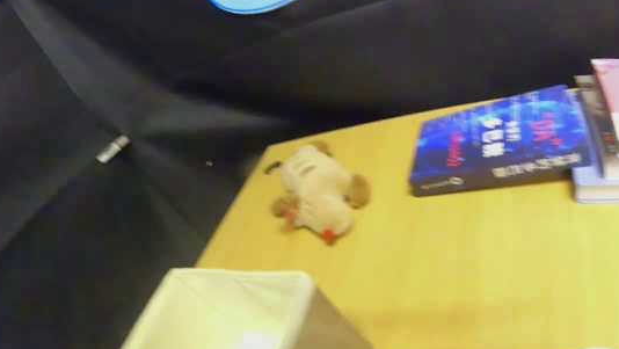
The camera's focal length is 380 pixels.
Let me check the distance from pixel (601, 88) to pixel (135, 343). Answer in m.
0.712m
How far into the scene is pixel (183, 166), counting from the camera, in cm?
112.9cm
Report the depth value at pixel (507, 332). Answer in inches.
12.4in
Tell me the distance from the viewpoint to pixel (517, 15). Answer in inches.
23.1in
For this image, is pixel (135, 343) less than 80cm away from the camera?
Yes
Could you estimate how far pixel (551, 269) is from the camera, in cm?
34.7cm
